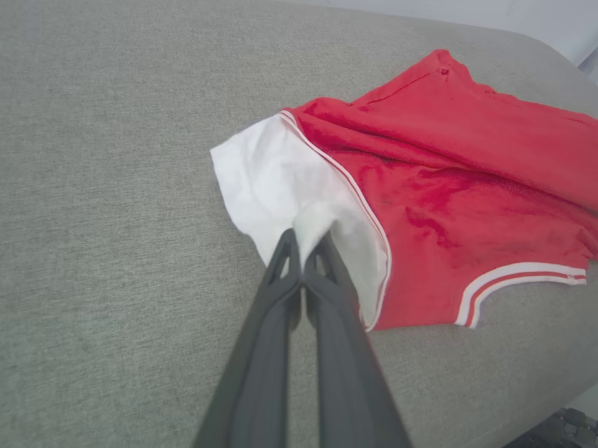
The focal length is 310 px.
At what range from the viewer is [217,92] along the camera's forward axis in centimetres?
25.5

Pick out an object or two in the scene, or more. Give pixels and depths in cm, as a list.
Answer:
- garment (457, 187): 24.9 cm

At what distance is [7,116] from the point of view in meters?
0.21

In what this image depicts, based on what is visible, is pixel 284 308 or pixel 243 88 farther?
pixel 243 88

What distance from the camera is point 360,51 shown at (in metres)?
0.34

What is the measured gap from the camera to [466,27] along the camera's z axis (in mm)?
448

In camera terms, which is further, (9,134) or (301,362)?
(9,134)

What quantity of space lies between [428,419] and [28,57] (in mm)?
396

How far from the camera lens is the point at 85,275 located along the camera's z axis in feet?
0.56

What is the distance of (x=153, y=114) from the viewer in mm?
232

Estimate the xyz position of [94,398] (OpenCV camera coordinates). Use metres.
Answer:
(-0.098, 0.084, 0.151)

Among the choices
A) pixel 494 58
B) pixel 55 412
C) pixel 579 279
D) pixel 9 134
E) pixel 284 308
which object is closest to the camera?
pixel 284 308

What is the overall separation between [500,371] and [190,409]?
7.75 inches

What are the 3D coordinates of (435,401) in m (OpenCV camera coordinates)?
(0.083, 0.109, 0.182)

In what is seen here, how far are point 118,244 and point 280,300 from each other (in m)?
0.15

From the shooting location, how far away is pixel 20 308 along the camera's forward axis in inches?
6.27

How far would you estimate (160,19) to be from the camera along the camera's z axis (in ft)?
1.01

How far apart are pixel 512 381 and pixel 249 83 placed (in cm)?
30.9
